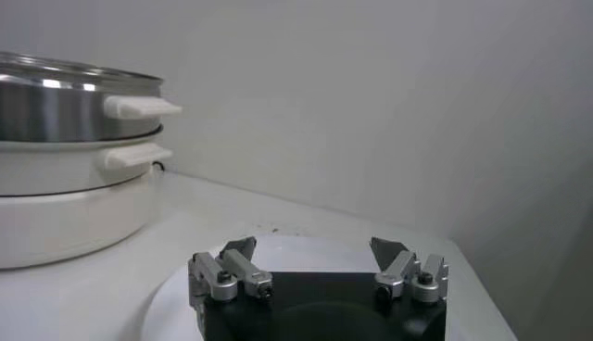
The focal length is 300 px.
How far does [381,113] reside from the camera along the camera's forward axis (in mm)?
593

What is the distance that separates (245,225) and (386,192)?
29.8 cm

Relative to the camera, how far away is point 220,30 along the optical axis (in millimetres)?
628

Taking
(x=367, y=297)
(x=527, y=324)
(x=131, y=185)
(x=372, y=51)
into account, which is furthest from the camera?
(x=527, y=324)

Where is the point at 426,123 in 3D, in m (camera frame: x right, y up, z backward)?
(0.243, 0.092, -0.580)

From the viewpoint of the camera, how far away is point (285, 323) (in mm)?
125

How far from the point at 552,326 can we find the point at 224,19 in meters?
0.93

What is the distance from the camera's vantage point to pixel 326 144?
24.91 inches

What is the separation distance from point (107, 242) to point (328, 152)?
1.368 feet

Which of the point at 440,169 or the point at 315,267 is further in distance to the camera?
the point at 440,169

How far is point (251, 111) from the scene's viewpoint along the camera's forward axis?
65.3 centimetres

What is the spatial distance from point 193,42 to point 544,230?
2.640 ft

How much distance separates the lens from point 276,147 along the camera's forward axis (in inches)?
25.95

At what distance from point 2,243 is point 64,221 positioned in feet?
0.17

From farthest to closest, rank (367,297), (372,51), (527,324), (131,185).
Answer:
1. (527,324)
2. (372,51)
3. (131,185)
4. (367,297)

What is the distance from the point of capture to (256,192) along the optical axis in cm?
69.3

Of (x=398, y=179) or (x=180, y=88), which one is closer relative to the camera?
(x=398, y=179)

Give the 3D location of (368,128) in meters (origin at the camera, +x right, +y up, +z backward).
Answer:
(0.136, 0.087, -0.606)

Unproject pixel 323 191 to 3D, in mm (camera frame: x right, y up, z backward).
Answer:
(52, -42, -660)

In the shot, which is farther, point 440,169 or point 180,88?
point 180,88

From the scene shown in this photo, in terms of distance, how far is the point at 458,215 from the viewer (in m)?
0.61

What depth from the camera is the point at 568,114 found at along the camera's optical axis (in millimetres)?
526

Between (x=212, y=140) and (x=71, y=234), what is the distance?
1.232 feet
